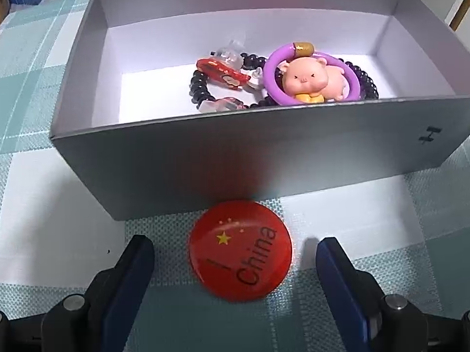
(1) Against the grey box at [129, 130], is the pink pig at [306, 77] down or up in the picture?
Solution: up
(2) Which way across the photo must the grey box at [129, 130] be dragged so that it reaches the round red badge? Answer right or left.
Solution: right
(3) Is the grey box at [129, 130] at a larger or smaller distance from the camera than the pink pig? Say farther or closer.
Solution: closer
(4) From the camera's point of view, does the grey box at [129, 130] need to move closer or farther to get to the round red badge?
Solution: farther
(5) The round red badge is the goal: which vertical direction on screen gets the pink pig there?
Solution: down
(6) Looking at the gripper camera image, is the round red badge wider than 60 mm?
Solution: No
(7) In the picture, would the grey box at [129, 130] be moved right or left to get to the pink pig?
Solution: right
